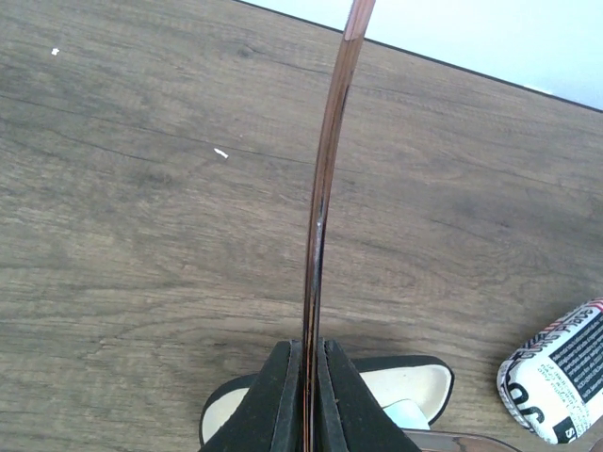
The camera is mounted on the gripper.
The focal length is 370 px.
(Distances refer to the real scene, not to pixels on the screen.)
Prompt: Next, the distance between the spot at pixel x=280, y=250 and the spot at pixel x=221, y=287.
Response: approx 5.6cm

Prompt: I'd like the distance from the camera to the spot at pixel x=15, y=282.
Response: 23.8cm.

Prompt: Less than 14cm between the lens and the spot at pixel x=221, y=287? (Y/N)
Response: N.

